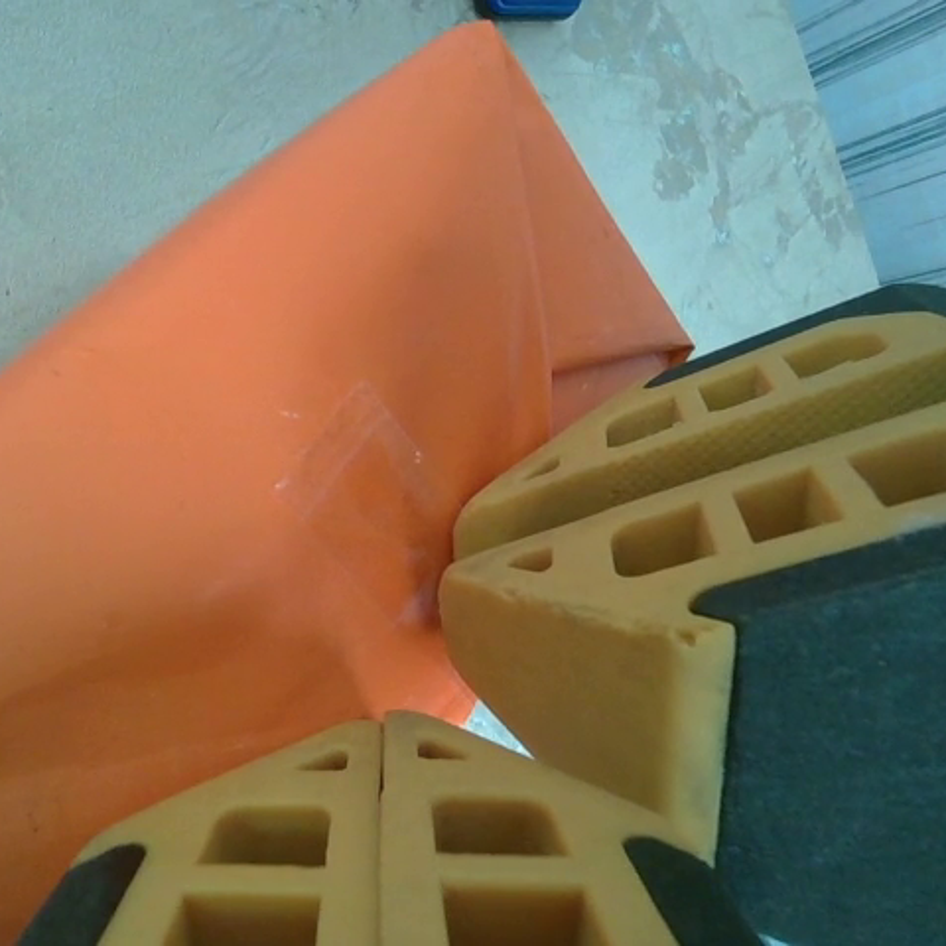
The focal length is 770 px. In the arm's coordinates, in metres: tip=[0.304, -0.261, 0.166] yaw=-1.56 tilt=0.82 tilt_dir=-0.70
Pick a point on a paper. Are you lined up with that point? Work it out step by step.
Paper: pixel (144, 513)
Where the gripper would land if lowered vertically: (70, 643)
Error right in the picture ≈ -0.030 m, ignoring height (the point only appears right of the landing spot because of the viewpoint)
Error up in the picture ≈ 0.027 m
Picture right, in the arm's axes = (cos(yaw), sin(yaw)) = (cos(-1.56), sin(-1.56)) = (0.011, -1.000)
Picture up, in the arm's axes = (-sin(yaw), cos(yaw)) = (1.000, 0.011)
Move = error right · picture right + error up · picture up = -0.030 · (0.011, -1.000) + 0.027 · (1.000, 0.011) = (0.027, 0.030) m
New position = tip + move = (0.304, -0.261) + (0.027, 0.030) = (0.331, -0.231) m
Distance to move = √(0.027² + 0.030²) = 0.040 m
Lined up (within 0.02 m)? 0.040 ≥ 0.02, so no
